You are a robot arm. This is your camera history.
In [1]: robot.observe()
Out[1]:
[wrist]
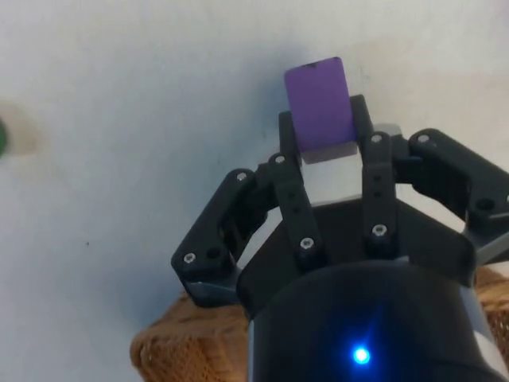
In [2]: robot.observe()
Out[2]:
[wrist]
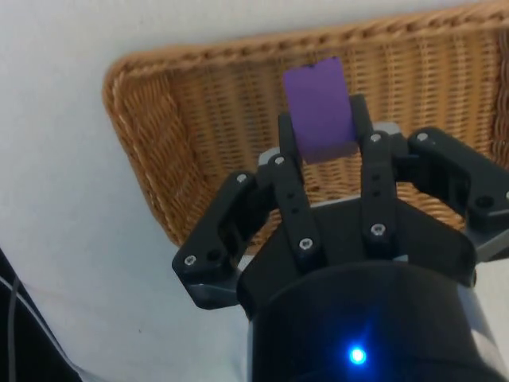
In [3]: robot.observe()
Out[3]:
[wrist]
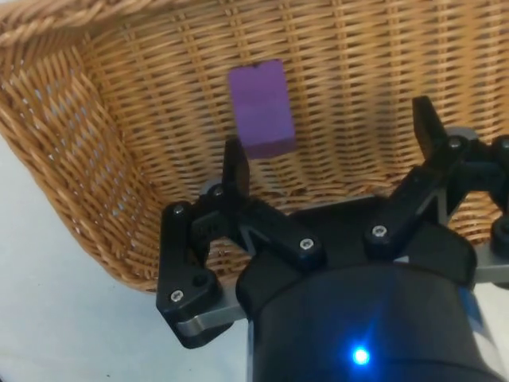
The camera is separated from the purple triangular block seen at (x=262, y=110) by 261 millimeters.
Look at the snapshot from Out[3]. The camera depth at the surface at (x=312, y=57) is 263 millimeters.
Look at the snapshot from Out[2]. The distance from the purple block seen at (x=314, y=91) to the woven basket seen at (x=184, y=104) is 199 millimeters.
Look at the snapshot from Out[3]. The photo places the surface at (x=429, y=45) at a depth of 256 millimeters.
